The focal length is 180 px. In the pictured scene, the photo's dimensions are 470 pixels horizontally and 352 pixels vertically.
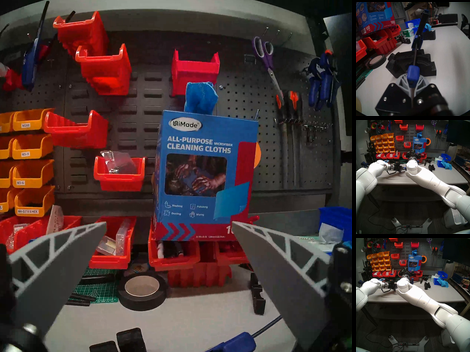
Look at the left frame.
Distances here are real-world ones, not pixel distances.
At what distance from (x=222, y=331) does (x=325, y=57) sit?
768 mm

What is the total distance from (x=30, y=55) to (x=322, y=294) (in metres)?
0.62

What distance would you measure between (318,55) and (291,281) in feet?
3.07

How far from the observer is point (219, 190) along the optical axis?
33.4 cm

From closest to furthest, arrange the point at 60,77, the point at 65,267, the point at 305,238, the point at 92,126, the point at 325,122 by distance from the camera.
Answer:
the point at 65,267
the point at 92,126
the point at 60,77
the point at 305,238
the point at 325,122

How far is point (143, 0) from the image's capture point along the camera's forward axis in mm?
606

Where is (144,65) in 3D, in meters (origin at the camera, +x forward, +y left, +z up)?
(0.509, 0.090, 0.329)

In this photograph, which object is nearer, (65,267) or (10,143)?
(65,267)

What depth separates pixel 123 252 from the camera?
1.211 ft

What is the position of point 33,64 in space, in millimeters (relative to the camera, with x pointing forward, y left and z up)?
(363, 351, 277)

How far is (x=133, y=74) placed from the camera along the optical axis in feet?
1.66

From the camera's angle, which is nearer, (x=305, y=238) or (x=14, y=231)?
(x=14, y=231)

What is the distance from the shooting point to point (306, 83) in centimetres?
56.5

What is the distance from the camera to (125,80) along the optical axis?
0.44 m

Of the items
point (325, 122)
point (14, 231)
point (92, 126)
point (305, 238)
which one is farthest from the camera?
point (325, 122)

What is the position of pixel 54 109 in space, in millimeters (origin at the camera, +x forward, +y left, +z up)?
(470, 349, 193)

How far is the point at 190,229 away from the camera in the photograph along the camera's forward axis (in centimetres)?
33.5

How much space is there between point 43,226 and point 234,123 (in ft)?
1.67

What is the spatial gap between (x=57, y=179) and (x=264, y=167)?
63.5cm

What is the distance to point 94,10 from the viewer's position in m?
0.59

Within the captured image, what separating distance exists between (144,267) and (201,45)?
0.68 meters

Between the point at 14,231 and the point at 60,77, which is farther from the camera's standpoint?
the point at 60,77

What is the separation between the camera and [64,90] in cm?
48.7
